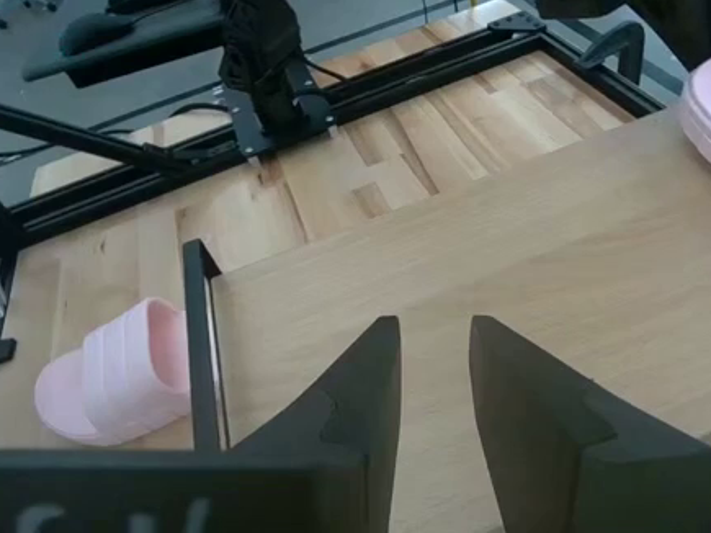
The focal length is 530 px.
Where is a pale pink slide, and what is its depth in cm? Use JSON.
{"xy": [113, 385], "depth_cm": 41.9}
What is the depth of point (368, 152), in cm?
65.2
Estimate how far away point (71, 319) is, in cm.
55.6
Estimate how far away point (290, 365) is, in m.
0.285
